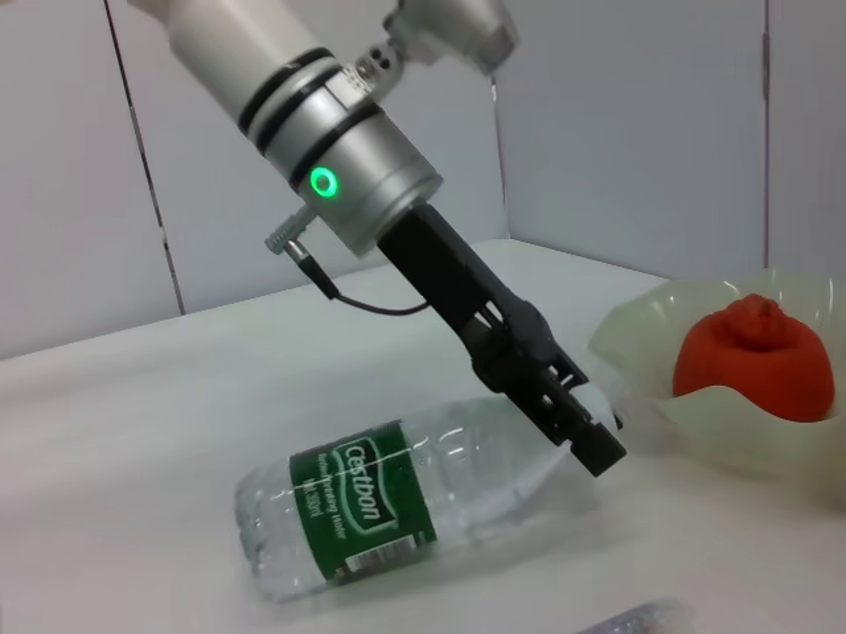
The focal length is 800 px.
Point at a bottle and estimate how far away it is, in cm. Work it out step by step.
Pixel: (432, 481)
Endpoints: (242, 542), (551, 444)
Span in the image = √((551 - 242)² + (542 - 444)²) = 324 px
Actual span ≈ 14.8 cm
Depth = focal length · actual span / span in the image = 800 · 14.8 / 324 = 36.5 cm
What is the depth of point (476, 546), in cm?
39.0
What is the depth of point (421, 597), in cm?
35.8
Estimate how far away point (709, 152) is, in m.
0.662
